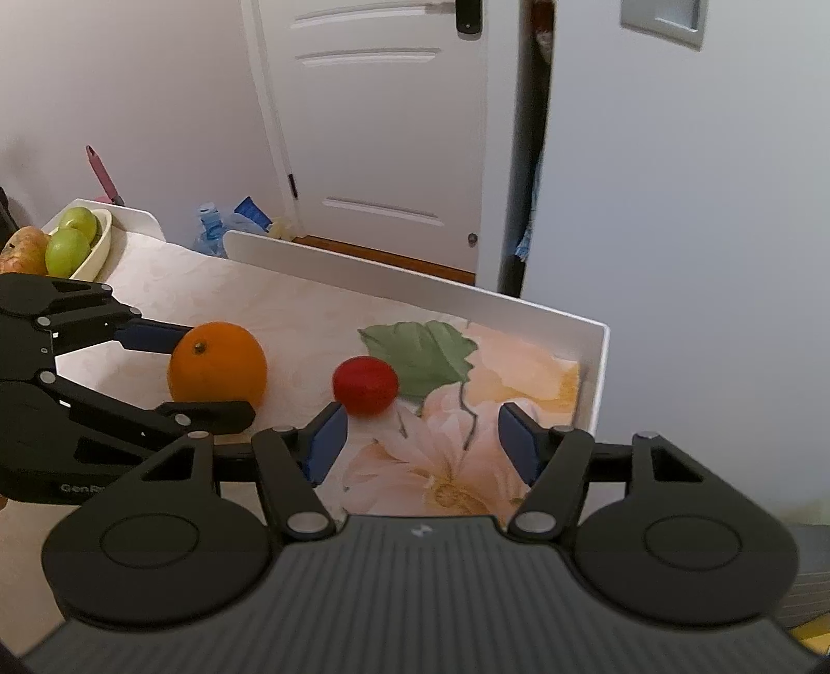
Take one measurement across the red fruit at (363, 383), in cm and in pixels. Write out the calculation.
Actual size ≈ 3.3 cm
Endpoints: (341, 362), (389, 408)
Size in pixels = √((389 − 341)² + (408 − 362)²) = 66 px
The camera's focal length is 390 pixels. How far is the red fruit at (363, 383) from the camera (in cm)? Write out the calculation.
Depth = focal length × actual size ÷ size in pixels = 390 × 3.3 ÷ 66 = 19.5 cm
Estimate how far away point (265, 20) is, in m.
0.925
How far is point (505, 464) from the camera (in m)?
0.177
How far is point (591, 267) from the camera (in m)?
0.252
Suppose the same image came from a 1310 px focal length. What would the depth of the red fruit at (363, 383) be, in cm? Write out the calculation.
Depth = focal length × actual size ÷ size in pixels = 1310 × 3.3 ÷ 66 = 65.5 cm
